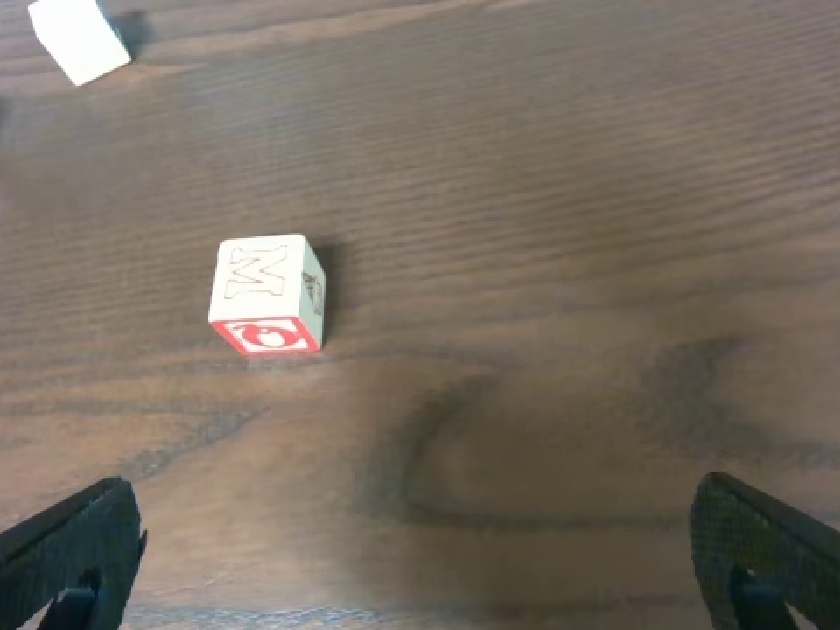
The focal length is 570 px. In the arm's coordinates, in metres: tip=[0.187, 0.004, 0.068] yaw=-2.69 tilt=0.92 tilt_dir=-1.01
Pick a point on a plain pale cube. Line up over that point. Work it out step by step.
Plain pale cube: pixel (79, 35)
Spot straight below the gripper: (444, 559)
Gap right in the image ≈ -0.168 m
Gap up in the image ≈ 0.228 m
Image right, in the arm's axes = (cos(yaw), sin(yaw)) = (cos(-2.69), sin(-2.69)) = (-0.900, -0.436)
Image up, in the arm's axes = (-sin(yaw), cos(yaw)) = (0.436, -0.900)
Move = gap right * image right + gap up * image up = -0.168 * (-0.900, -0.436) + 0.228 * (0.436, -0.900) = (0.251, -0.132) m
Goal = tip + move = (0.187, 0.004) + (0.251, -0.132) = (0.438, -0.128) m
Length of the move = sqrt(0.251^2 + (-0.132)^2) = 0.284 m
Lined up to begin with (within 0.02 m)? 0.284 >= 0.02, so no
